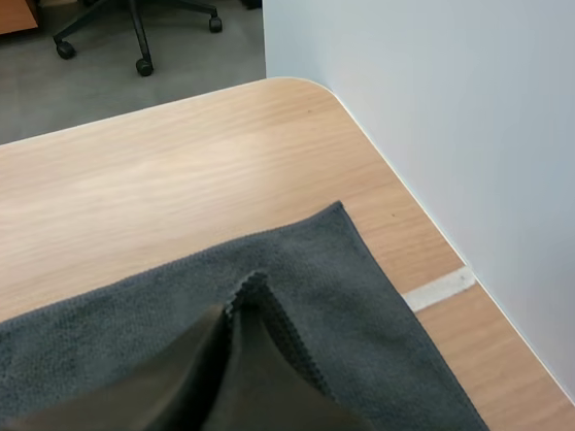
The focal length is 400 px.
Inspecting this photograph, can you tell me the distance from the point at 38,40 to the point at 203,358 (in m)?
1.946

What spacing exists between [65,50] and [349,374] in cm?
171.2

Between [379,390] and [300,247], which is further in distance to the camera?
[300,247]

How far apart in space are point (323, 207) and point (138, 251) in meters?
0.117

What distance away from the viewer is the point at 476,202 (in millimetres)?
208

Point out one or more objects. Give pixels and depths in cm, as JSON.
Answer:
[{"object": "towel", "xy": [358, 303], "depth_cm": 21.4}]

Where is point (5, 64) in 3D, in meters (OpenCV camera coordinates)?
(-1.079, -0.578, 1.488)

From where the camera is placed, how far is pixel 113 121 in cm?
30.2

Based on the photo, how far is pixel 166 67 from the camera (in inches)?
58.22

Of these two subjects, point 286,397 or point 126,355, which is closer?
point 286,397

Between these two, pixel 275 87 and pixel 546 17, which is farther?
pixel 275 87

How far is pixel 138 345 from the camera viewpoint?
199 millimetres

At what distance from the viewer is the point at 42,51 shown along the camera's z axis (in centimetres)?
154.0

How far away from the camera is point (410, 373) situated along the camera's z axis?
19.6 cm

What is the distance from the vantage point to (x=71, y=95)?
138.4 cm

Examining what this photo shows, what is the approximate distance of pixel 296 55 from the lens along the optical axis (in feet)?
1.203

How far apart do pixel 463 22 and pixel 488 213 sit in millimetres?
92

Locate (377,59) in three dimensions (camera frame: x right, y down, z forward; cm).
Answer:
(5.6, -9.7, 24.8)
